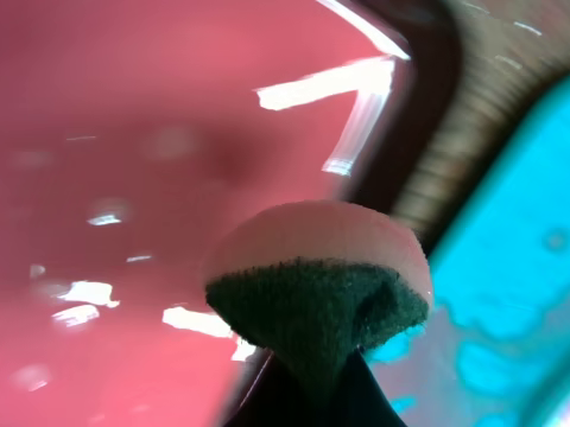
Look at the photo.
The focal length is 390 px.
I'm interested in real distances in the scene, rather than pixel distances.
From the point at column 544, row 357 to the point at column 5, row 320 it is 30.9 centimeters.
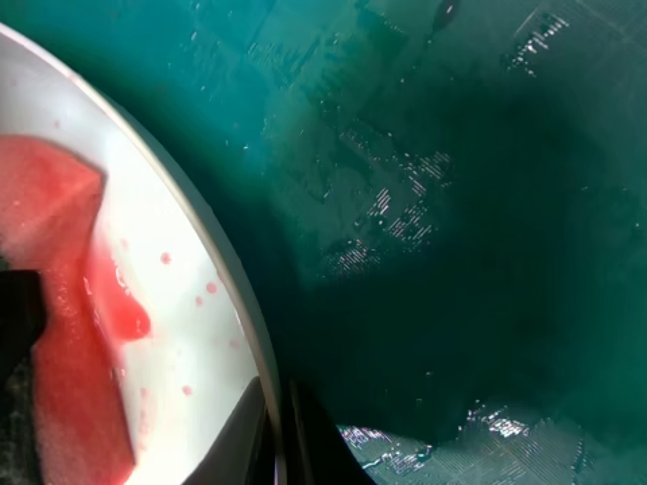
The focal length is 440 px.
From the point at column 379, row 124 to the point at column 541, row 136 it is 2.7 centimeters.
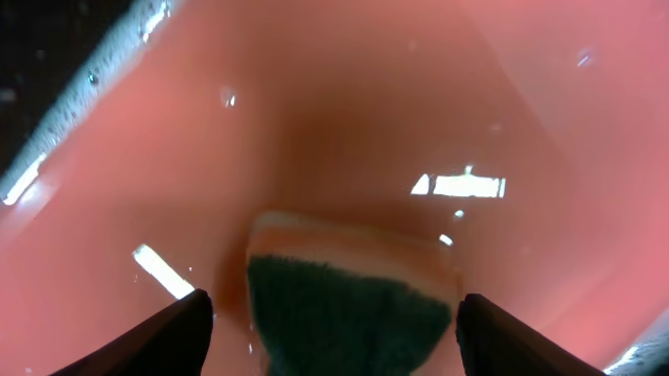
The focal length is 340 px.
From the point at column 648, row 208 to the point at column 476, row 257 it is 5.0 centimeters.
